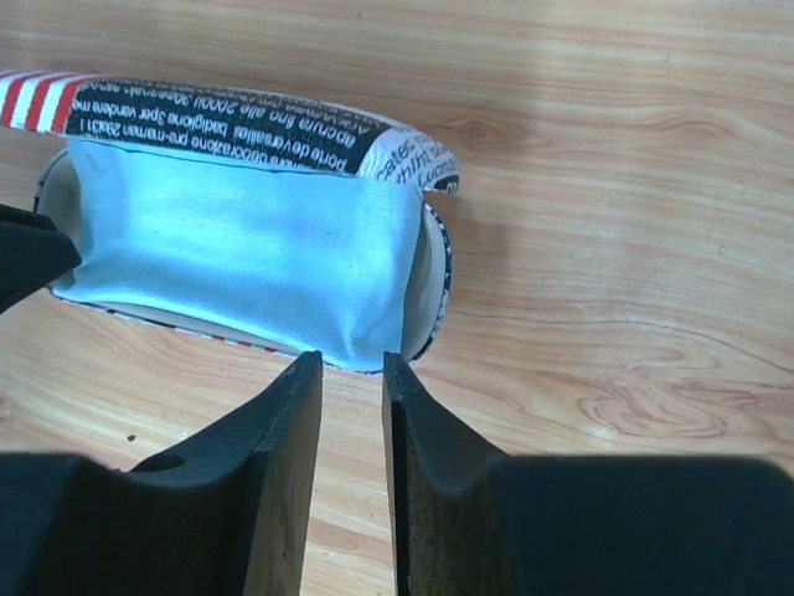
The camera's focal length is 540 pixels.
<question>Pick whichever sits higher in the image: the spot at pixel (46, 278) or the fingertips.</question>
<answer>The spot at pixel (46, 278)</answer>
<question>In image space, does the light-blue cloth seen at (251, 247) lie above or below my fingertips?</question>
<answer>Above</answer>
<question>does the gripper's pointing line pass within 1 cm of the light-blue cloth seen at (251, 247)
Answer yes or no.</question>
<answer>No</answer>
